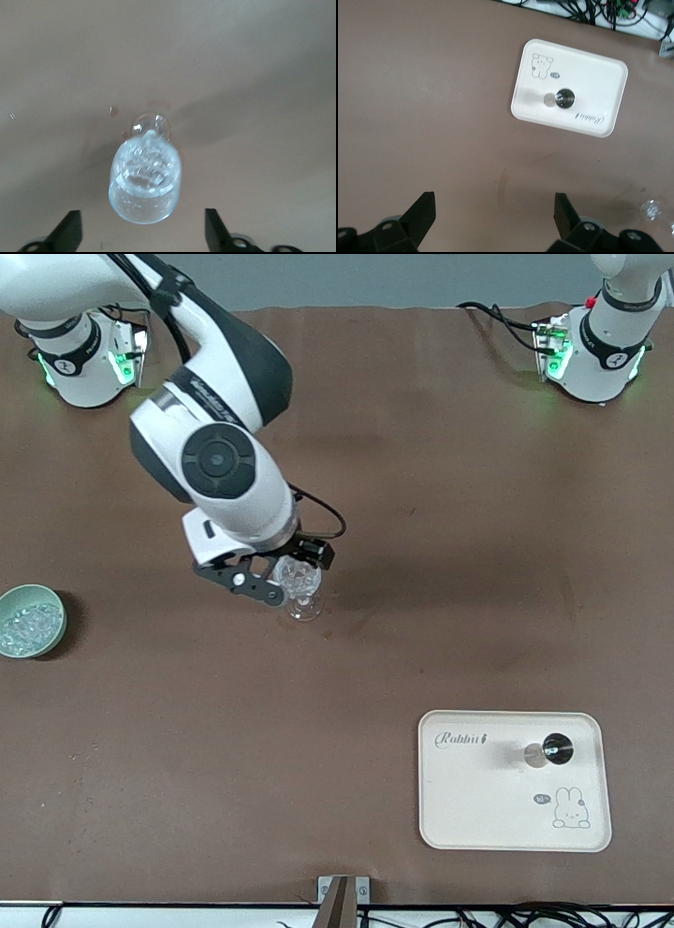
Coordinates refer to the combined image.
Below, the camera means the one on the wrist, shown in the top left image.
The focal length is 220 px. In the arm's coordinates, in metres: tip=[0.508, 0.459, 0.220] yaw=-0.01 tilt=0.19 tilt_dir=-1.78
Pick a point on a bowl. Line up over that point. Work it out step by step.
Bowl: pixel (143, 193)
Going straight down, the gripper lands at: (150, 168)
Error right in the picture ≈ -0.007 m
Error up in the picture ≈ -0.022 m
Picture right, in the arm's axes = (cos(yaw), sin(yaw)) = (cos(-0.01), sin(-0.01)) = (1.000, -0.010)
Picture up, in the arm's axes = (-sin(yaw), cos(yaw)) = (0.010, 1.000)
Move = error right × picture right + error up × picture up = -0.007 × (1.000, -0.010) + (-0.022) × (0.010, 1.000) = (-0.007, -0.022) m
Goal = tip + move = (0.508, 0.459) + (-0.007, -0.022) = (0.501, 0.437) m
Distance to move = √((-0.007)² + (-0.022)²) = 0.023 m
Lined up before moving (within 0.02 m)? 0.023 ≥ 0.02, so no
